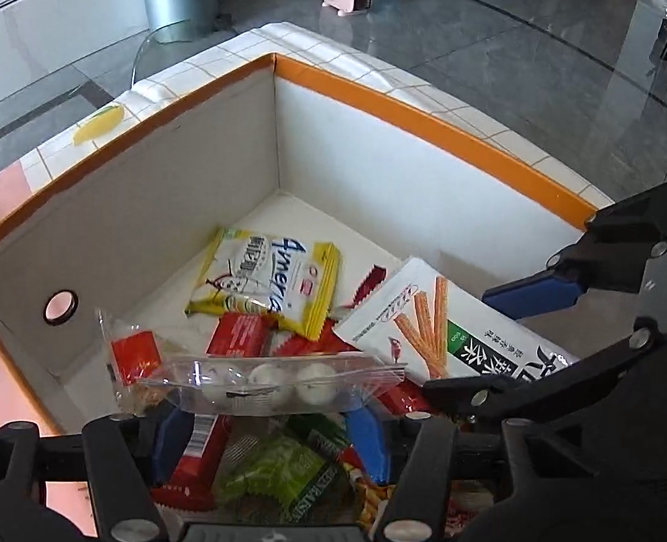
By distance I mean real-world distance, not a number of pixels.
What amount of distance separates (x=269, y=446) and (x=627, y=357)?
0.450 ft

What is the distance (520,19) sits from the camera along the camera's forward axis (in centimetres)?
169.1

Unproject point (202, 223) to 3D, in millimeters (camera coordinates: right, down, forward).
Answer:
(-82, -30, 281)

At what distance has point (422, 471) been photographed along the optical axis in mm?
79

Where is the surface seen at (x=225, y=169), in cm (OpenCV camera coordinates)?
(-6.6, -6.3, 27.5)

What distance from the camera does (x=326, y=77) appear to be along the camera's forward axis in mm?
242

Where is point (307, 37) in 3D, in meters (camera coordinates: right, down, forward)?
(-0.024, -0.279, 0.505)

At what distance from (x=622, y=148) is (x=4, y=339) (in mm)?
1483

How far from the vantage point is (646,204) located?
14.4 cm

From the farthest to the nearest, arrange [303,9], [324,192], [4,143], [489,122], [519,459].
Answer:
[303,9] → [4,143] → [489,122] → [324,192] → [519,459]

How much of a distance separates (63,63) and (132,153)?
4.792ft

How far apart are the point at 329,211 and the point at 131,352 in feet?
0.57

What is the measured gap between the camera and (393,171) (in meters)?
0.26

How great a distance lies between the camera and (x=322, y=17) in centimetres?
149.4

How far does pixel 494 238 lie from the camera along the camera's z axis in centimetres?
24.5

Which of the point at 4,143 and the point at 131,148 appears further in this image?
the point at 4,143

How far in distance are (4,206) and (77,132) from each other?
0.10 meters

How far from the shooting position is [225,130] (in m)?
0.26

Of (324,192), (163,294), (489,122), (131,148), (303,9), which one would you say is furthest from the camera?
(303,9)

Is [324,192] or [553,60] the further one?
[553,60]

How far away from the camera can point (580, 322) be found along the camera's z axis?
0.22 m

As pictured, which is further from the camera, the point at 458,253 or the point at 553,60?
the point at 553,60

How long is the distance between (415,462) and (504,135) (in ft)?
1.25
